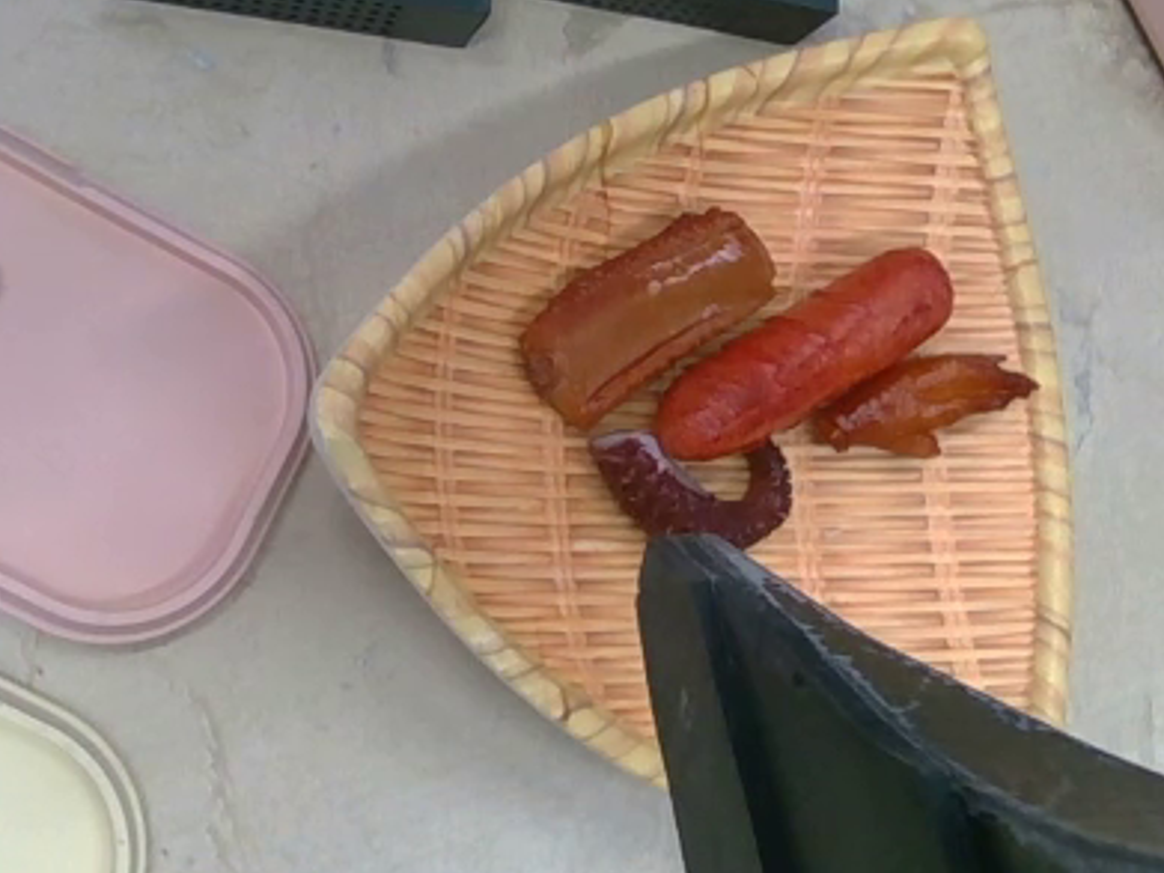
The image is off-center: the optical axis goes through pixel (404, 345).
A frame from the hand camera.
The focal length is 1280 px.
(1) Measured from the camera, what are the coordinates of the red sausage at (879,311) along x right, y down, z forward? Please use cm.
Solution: (12.6, -0.9, 33.8)
